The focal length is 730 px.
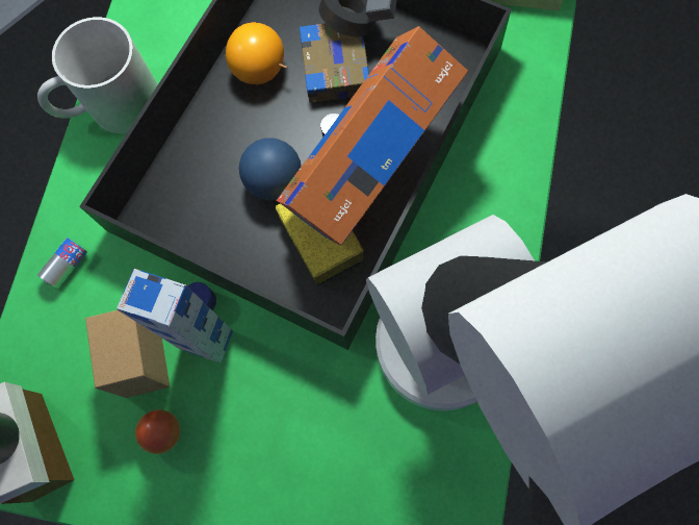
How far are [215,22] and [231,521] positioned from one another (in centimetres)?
53.6

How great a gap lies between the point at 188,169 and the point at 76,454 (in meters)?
0.33

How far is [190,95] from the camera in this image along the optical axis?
0.84 metres

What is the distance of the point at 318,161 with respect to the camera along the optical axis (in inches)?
26.52

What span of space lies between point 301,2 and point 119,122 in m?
0.26

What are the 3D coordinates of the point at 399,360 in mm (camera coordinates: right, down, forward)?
(50, 98, 720)

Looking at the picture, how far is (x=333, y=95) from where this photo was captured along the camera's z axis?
83.2cm

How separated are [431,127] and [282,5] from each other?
0.24m

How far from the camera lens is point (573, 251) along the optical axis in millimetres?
309

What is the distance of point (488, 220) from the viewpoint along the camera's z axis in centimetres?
57.1

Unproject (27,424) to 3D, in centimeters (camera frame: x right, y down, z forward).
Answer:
(-30.0, 15.1, 68.5)

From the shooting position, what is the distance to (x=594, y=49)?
5.922 ft

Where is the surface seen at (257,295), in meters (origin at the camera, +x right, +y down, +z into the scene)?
(-0.090, 0.032, 0.712)

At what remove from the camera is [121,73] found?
75.1 cm

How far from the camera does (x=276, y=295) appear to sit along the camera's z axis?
779mm

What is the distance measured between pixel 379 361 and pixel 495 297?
0.45 metres

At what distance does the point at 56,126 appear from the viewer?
1.81 meters
